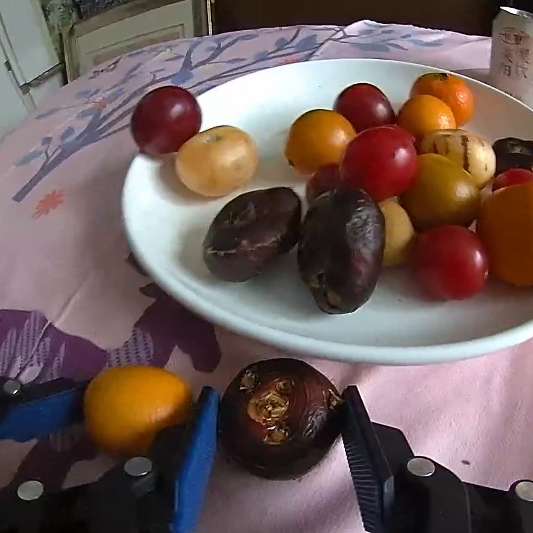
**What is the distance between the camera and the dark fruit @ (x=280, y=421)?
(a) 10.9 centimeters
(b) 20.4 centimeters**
(a)

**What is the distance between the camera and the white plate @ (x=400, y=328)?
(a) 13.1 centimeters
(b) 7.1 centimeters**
(a)

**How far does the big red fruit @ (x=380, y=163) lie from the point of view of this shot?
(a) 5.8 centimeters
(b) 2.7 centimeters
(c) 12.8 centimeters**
(c)

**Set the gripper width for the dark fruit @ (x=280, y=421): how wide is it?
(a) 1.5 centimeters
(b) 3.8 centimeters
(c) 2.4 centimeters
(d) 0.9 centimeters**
(b)

